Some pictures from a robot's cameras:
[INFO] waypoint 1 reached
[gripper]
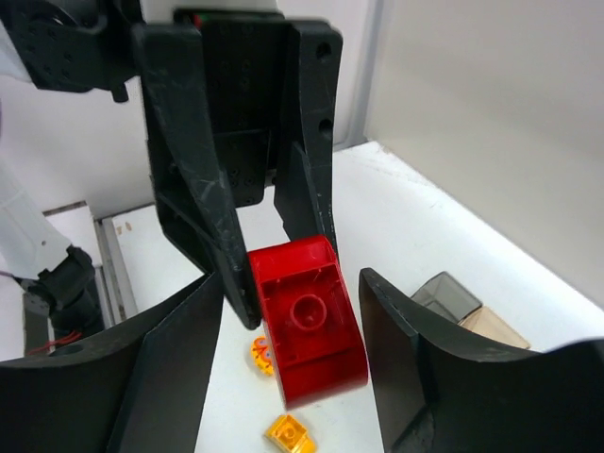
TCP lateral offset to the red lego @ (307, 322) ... 0.6 centimetres to the right
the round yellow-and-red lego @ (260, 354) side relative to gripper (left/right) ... left
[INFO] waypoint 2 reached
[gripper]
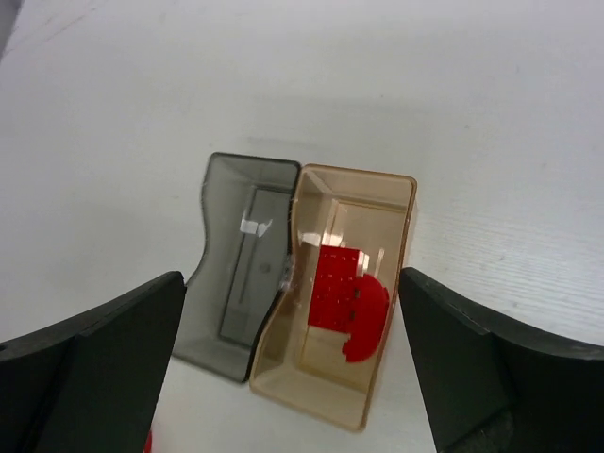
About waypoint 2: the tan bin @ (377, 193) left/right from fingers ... 5.8 centimetres to the right
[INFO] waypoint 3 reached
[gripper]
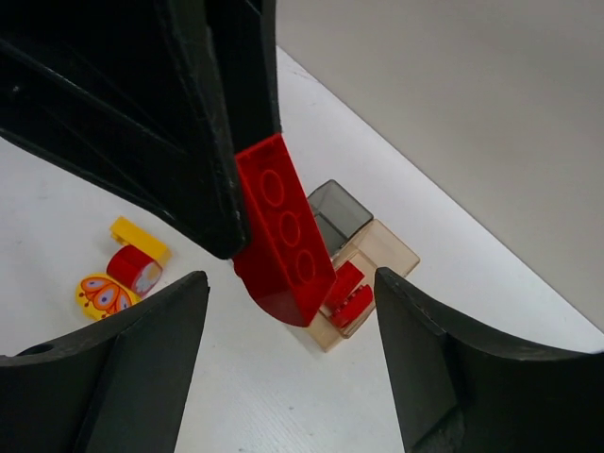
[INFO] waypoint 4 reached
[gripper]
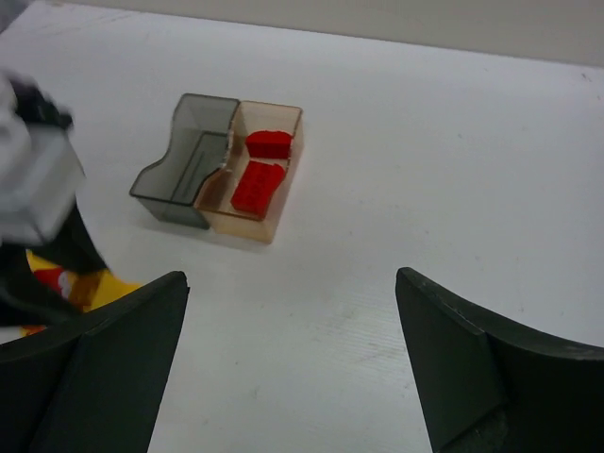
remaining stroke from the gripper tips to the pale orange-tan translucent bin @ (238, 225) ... 18.3 centimetres
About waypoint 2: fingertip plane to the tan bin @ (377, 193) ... 10.8 centimetres
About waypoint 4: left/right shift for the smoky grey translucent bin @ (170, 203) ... 13.7 centimetres to the left
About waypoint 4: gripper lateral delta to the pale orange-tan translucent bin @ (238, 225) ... 6.5 centimetres to the left
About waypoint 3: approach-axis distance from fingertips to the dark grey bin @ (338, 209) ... 27.7 centimetres
